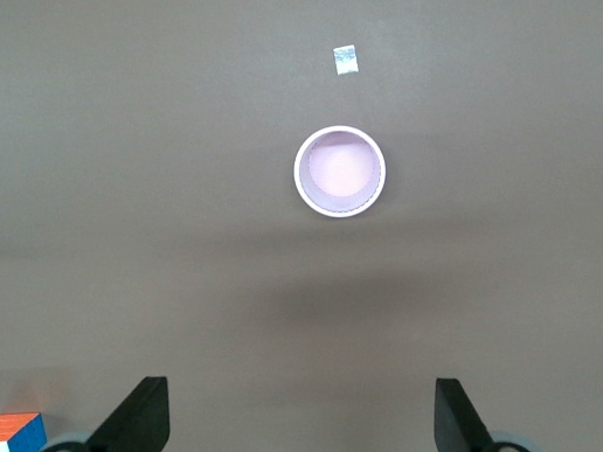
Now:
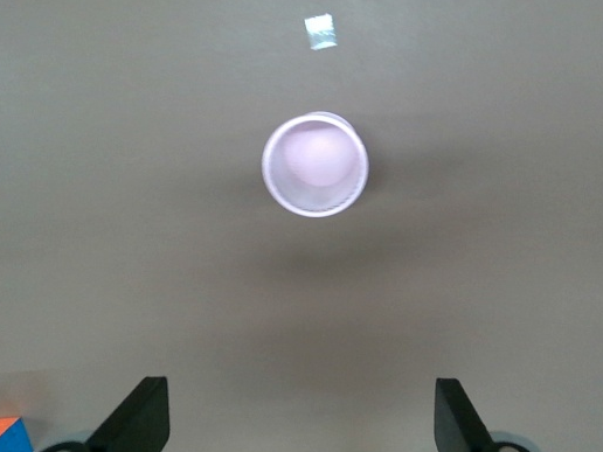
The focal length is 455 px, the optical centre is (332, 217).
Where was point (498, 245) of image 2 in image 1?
[501, 257]
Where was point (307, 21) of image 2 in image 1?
[334, 50]
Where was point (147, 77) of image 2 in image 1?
[191, 93]
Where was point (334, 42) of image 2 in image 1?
[357, 69]
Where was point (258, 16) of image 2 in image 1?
[292, 45]
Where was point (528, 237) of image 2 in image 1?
[529, 250]
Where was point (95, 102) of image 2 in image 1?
[142, 113]
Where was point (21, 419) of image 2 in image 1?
[40, 415]
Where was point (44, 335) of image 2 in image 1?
[72, 331]
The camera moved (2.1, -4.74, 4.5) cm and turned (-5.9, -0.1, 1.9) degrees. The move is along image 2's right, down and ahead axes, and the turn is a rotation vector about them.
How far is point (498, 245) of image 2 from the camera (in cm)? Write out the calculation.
In image 1: (501, 257)
Lens distortion: small
With the camera's turn undone = (501, 257) rotated by (5.9, 0.1, -1.9) degrees = (502, 204)
Disparity in y = 204 - 245 = -41 px
Pixels from centre = 204 - 217 = -13 px
Depth = (focal length * move down - pixels from centre * move ahead) / disparity = (455 * (-4.74) - (-13) * 4.5) / (-41) = (-2156.7 - (-58.5)) / (-41) = -2098.2 / (-41) = 51.2 cm
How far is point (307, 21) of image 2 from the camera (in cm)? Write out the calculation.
In image 1: (334, 50)
Lens distortion: small
With the camera's turn undone = (334, 50) rotated by (5.9, 0.1, -1.9) degrees = (328, -5)
Disparity in y = -5 - 21 = -26 px
Pixels from centre = -5 - 217 = -222 px
Depth = (focal length * move down - pixels from centre * move ahead) / disparity = (455 * (-4.74) - (-222) * 4.5) / (-26) = (-2156.7 - (-999)) / (-26) = -1157.7 / (-26) = 44.5 cm
